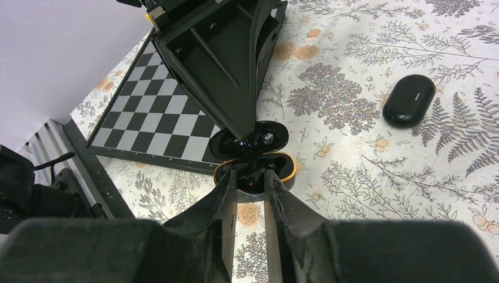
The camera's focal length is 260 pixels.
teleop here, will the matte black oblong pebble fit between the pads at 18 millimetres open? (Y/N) N
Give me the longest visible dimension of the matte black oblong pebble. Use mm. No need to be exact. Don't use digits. sixty-five millimetres
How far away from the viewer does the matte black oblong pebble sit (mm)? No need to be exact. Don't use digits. two hundred sixty-five millimetres
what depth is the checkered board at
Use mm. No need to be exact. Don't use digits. four hundred two millimetres
